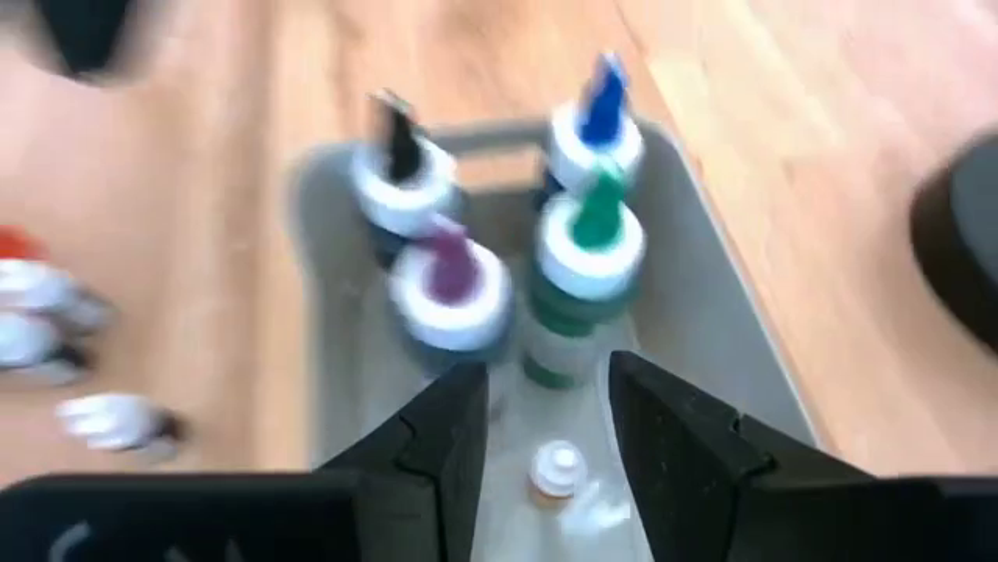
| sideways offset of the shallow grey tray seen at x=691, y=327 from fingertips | 0.06 metres to the right |
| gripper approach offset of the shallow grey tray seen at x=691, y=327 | 0.07 metres |
